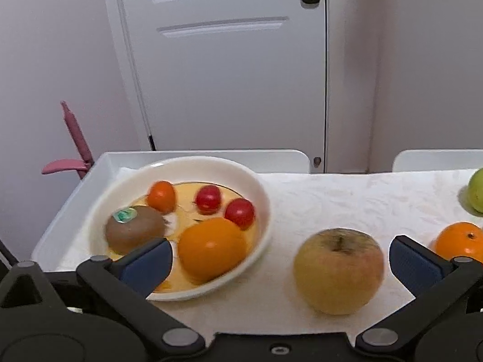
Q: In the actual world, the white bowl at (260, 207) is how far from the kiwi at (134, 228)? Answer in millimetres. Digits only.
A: 130
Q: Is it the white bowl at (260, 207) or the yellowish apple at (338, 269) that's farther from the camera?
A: white bowl
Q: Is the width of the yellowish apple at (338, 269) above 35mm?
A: Yes
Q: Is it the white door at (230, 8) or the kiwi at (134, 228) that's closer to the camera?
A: kiwi
